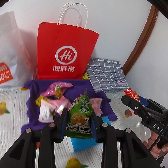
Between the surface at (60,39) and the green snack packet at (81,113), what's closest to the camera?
The green snack packet at (81,113) is closer.

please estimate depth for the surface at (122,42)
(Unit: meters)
The camera is 0.473 meters from the surface at (122,42).

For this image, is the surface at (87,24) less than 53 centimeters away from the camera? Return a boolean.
true

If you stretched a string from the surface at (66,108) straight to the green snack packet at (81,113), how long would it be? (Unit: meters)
0.024 meters or so.

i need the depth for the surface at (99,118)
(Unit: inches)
The depth is 3.6 inches.

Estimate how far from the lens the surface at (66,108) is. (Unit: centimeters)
It's roughly 11.0 centimeters from the lens.

